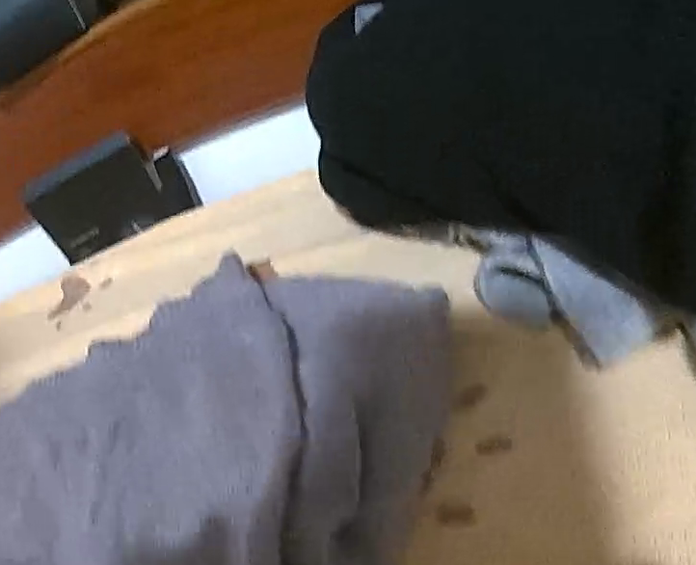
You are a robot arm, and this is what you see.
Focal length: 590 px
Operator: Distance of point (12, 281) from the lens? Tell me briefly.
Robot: The z-distance from the camera to point (12, 281) is 506 mm.
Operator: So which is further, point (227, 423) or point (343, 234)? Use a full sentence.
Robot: Of point (227, 423) and point (343, 234), the more distant from the viewpoint is point (343, 234).
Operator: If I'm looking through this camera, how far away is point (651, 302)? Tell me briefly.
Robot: Point (651, 302) appears at a camera distance of 184 mm.
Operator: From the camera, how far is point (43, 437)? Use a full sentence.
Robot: The distance from the camera to point (43, 437) comes out to 258 mm.
